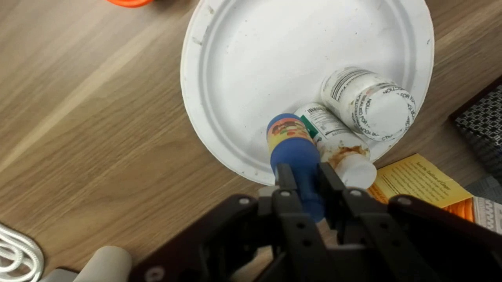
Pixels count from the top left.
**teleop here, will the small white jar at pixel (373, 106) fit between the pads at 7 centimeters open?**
Yes.

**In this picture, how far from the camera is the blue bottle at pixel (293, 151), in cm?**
17 centimeters.

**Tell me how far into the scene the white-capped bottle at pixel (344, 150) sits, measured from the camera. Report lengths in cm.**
21 centimeters.

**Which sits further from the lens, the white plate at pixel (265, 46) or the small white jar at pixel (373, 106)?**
The white plate.

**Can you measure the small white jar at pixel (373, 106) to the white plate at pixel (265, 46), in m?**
0.11 meters.

